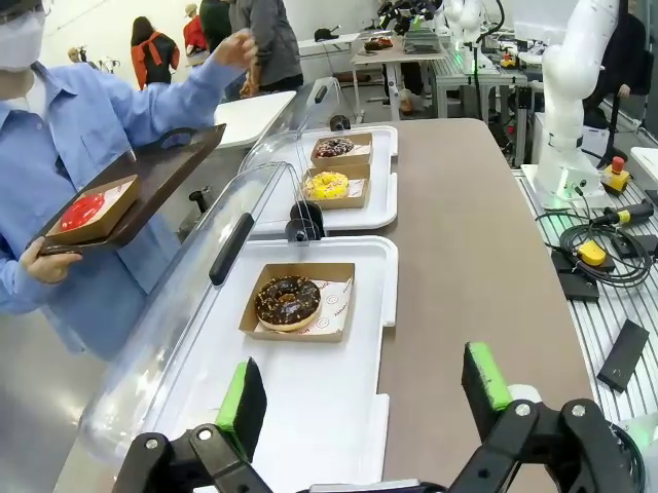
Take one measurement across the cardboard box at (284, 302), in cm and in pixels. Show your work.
Actual span ≈ 14.5 cm
Endpoints: (248, 302), (351, 302)
Apparent span = 351 − 248 = 103 px
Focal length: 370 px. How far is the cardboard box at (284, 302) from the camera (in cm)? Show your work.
Depth = focal length × actual span / apparent span = 370 × 14.5 / 103 = 52.1 cm
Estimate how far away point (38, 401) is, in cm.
149.7
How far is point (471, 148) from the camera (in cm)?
84.5
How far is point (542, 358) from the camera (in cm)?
39.9
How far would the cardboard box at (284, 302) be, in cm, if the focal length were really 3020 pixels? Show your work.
Depth = focal length × actual span / apparent span = 3020 × 14.5 / 103 = 425.1 cm
